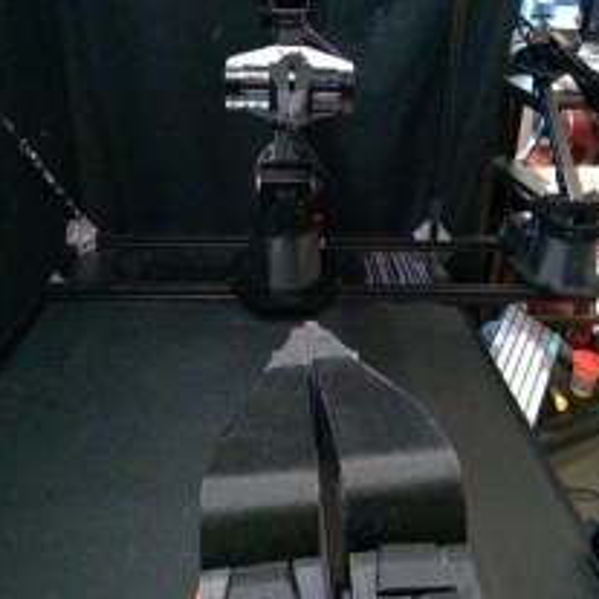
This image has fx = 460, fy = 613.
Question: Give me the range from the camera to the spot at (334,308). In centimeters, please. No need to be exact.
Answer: 79 centimeters.

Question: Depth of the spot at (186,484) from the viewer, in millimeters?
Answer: 513 millimeters.

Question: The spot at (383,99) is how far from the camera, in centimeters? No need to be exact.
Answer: 95 centimeters.

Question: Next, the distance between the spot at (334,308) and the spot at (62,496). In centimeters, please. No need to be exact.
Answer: 46 centimeters.

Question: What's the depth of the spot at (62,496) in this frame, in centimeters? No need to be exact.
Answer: 50 centimeters.

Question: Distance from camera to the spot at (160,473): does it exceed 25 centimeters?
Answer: Yes.

